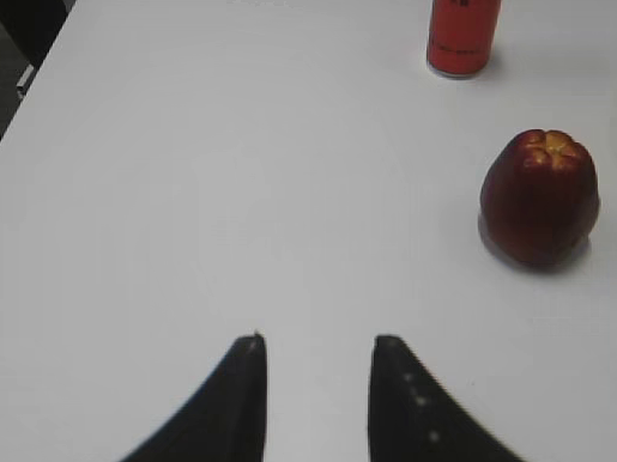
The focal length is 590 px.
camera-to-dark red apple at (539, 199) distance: 342 millimetres
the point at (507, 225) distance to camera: 362 millimetres
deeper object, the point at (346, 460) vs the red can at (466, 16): The red can at (466, 16)
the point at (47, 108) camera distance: 490 millimetres
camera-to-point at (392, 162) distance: 445 millimetres
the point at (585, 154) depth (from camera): 341 millimetres
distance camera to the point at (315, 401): 334 millimetres
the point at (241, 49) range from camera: 541 millimetres
